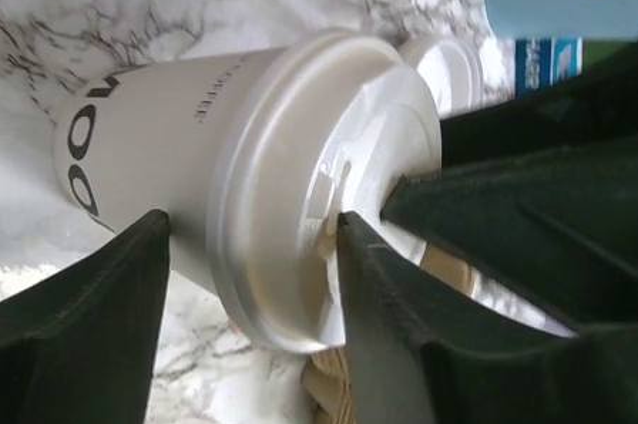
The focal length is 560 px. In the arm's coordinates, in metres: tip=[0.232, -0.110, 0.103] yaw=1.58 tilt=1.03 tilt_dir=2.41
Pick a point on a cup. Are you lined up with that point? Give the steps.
Cup: at (251, 145)
Going straight down, the gripper lands at: (70, 169)
Offset right in the picture ~ -0.017 m (as if seen from straight overhead; perspective puts the point's pixel right of the landing spot)
Offset up in the picture ~ 0.024 m
Picture right, in the arm's axes = (cos(yaw), sin(yaw)) = (cos(1.58), sin(1.58)) = (-0.009, 1.000)
Picture up, in the arm's axes = (-sin(yaw), cos(yaw)) = (-1.000, -0.009)
Move = offset right * picture right + offset up * picture up = -0.017 * (-0.009, 1.000) + 0.024 * (-1.000, -0.009) = (-0.024, -0.017) m
Goal = tip + move = (0.232, -0.110) + (-0.024, -0.017) = (0.208, -0.127) m
Distance to move = sqrt((-0.024)**2 + (-0.017)**2) = 0.029 m
Lined up (within 0.02 m)? 0.029 >= 0.02, so no
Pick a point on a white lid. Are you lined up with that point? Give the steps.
White lid: at (447, 63)
Going straight down, the gripper lands at: (70, 169)
Offset right in the picture ~ 0.264 m
Offset up in the picture ~ 0.034 m
Picture right, in the arm's axes = (cos(yaw), sin(yaw)) = (cos(1.58), sin(1.58)) = (-0.009, 1.000)
Picture up, in the arm's axes = (-sin(yaw), cos(yaw)) = (-1.000, -0.009)
Move = offset right * picture right + offset up * picture up = 0.264 * (-0.009, 1.000) + 0.034 * (-1.000, -0.009) = (-0.036, 0.264) m
Goal = tip + move = (0.232, -0.110) + (-0.036, 0.264) = (0.196, 0.154) m
Distance to move = sqrt((-0.036)**2 + 0.264**2) = 0.266 m
Lined up (within 0.02 m)? 0.266 >= 0.02, so no
